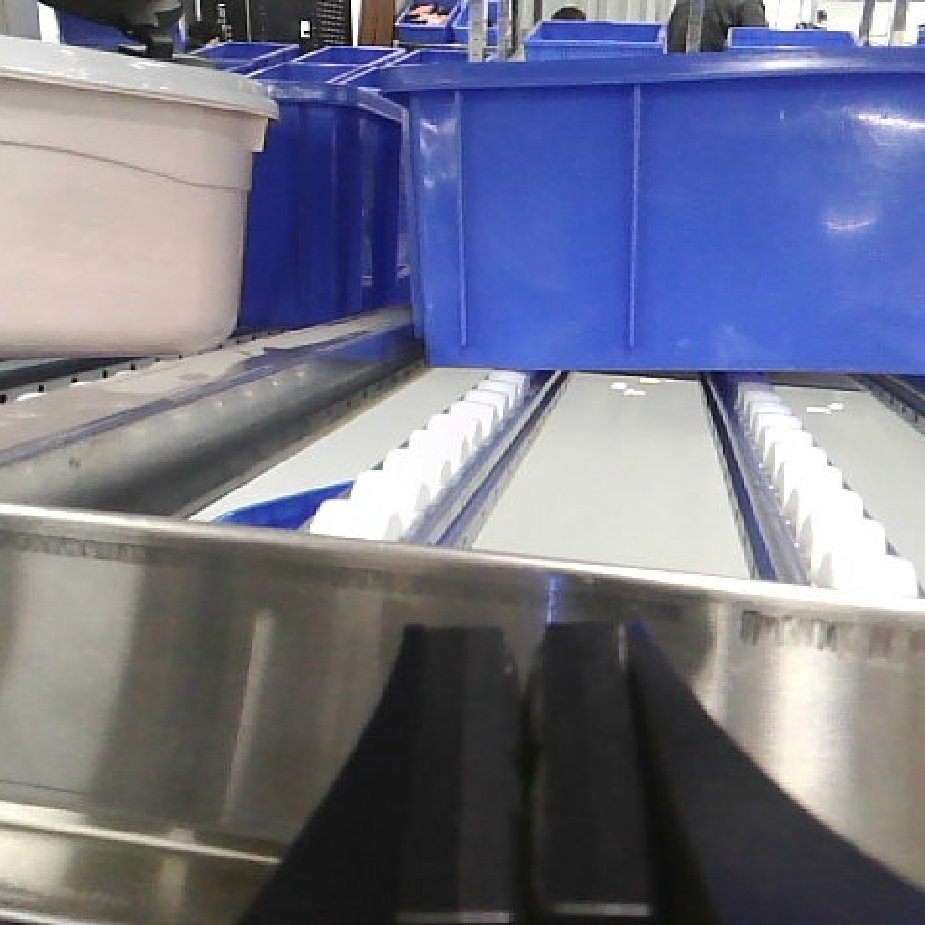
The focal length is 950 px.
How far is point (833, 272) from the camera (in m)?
0.52
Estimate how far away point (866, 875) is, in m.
0.07
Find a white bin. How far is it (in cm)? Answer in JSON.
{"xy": [62, 203], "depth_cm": 46.2}
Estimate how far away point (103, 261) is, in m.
0.48
